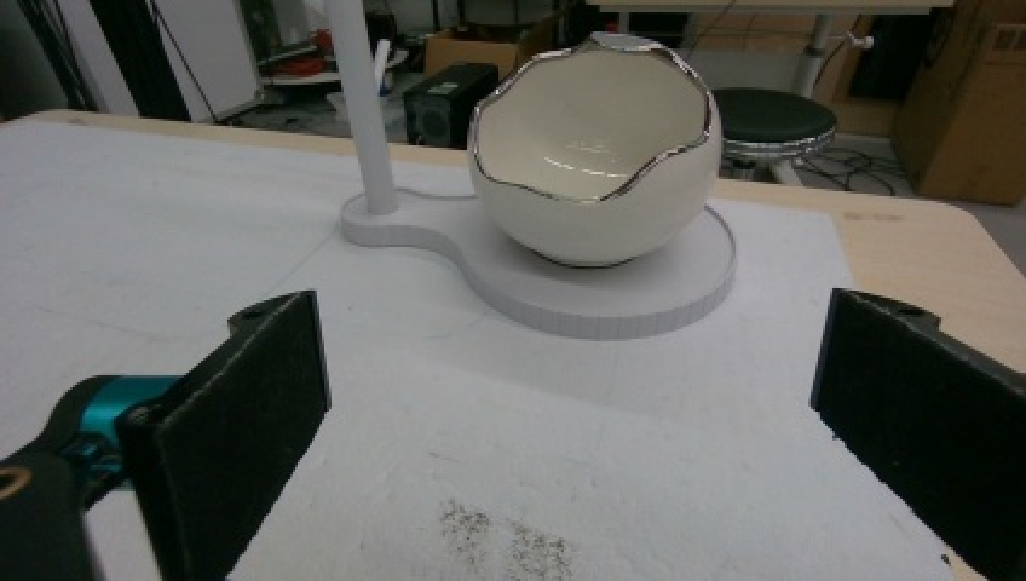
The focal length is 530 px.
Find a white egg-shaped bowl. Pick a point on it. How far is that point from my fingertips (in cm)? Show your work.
Where the fingertips would meet: pixel (554, 320), depth ~ 11.2 cm
White egg-shaped bowl: pixel (596, 141), depth ~ 33.0 cm
Ahead = object depth - fingertip depth = 33.0 - 11.2 = 21.8 cm
Right of the fingertips ~ 4.4 cm
Down from the fingertips ~ -10.0 cm
Total distance = sqrt(ahead**2 + right**2 + down**2) = sqrt(21.8**2 + 4.4**2 + (-10.0)**2) = 24.4 cm
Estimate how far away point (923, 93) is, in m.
1.853
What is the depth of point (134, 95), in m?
1.311
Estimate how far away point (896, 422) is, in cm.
7.6
